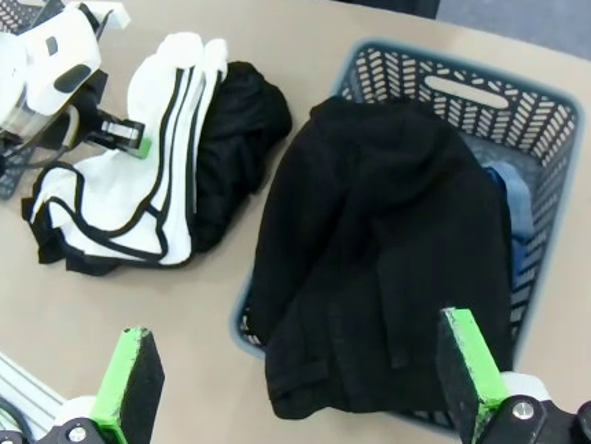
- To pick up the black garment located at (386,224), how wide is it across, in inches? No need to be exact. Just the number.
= 8
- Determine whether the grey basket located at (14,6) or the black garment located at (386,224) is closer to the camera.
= black garment
